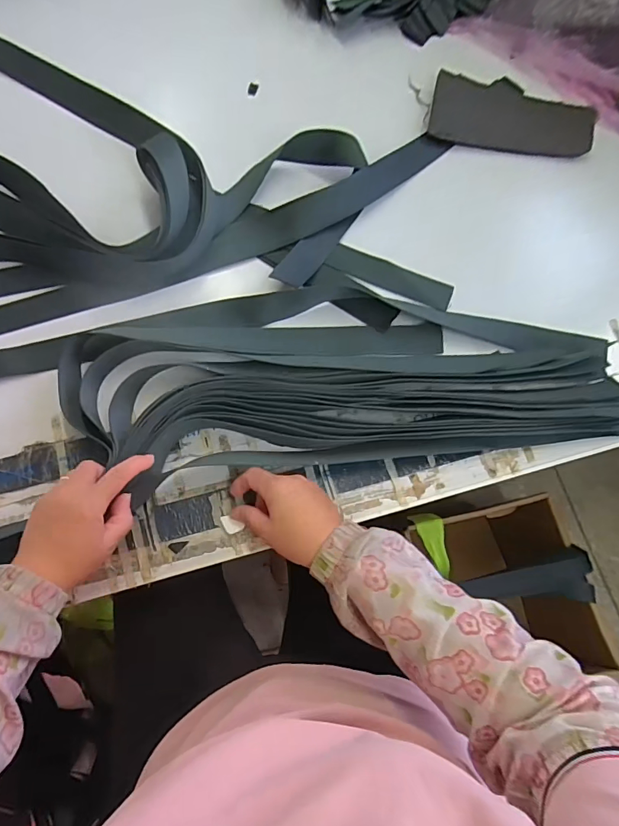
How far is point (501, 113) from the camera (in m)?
0.582
